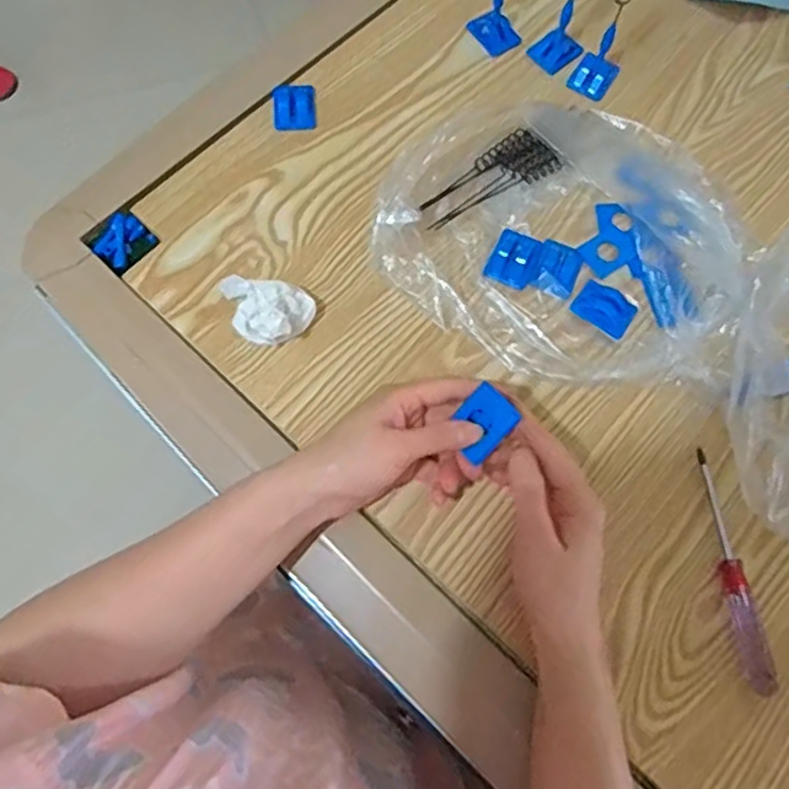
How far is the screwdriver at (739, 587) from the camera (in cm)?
45.7
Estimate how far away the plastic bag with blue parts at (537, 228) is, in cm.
53.6
